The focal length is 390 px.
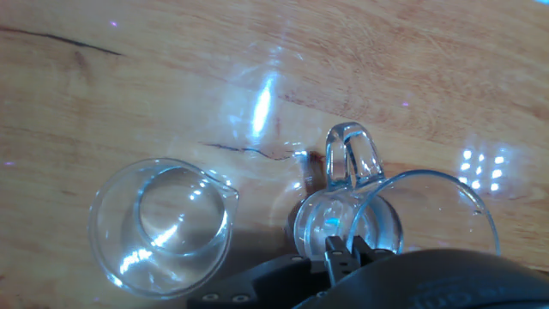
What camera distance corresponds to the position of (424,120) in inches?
14.73

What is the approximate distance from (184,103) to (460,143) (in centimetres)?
26.5

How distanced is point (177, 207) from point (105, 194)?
6.2cm

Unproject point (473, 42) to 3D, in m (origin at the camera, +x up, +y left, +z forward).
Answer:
(0.111, -0.190, 0.382)

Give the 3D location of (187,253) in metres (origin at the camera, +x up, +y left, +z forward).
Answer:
(-0.086, 0.082, 0.343)

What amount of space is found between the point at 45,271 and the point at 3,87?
16.0 centimetres

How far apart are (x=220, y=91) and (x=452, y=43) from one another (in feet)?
0.75

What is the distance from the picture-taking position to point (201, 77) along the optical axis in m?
0.35

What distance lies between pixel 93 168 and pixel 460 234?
1.081ft

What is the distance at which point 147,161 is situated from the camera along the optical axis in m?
0.34

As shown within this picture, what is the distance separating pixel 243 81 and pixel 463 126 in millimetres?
217

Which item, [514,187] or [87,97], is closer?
[87,97]

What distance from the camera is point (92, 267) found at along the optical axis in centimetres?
33.3

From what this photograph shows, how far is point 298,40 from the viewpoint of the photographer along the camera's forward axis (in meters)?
0.36

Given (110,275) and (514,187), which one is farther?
(514,187)

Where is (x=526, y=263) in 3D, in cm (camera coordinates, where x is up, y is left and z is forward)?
(-10.6, -24.3, 38.4)

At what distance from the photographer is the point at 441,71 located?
377mm

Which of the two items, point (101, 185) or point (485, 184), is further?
point (485, 184)

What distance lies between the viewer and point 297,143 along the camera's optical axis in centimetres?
35.9

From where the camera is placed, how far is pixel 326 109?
1.192 ft

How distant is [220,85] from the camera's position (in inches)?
13.87
